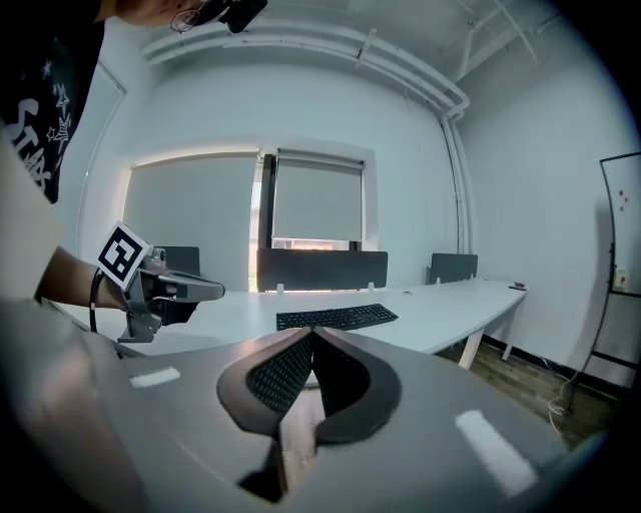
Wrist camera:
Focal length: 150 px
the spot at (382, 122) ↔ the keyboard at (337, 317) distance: 151.0 cm
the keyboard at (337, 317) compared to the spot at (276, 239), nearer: The keyboard at (337, 317)
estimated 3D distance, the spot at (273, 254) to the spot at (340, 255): 36.9 cm
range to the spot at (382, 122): 99.2 cm
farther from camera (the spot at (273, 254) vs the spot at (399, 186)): The spot at (399, 186)
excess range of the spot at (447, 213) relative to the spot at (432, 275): 17.8 cm
